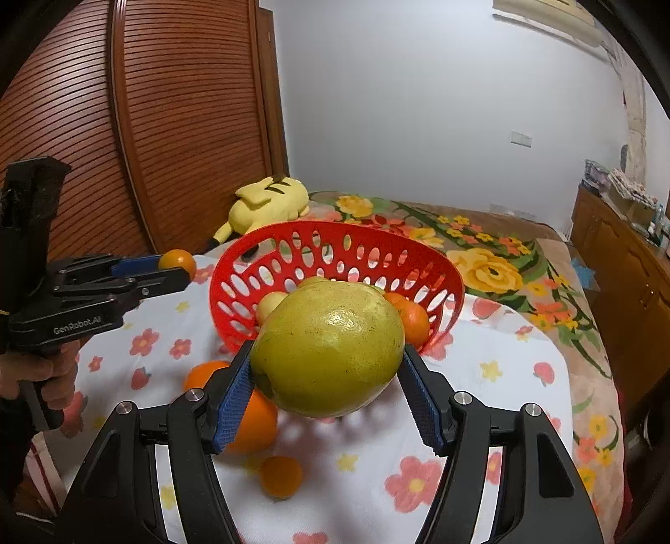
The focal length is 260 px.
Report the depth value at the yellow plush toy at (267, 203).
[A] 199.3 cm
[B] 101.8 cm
B
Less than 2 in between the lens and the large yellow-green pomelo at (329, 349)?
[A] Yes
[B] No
B
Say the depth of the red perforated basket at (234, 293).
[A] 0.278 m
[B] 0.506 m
A
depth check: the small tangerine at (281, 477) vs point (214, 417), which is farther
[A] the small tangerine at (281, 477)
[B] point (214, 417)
A
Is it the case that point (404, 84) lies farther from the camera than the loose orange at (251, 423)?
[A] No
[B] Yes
B
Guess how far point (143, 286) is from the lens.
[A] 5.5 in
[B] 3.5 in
A
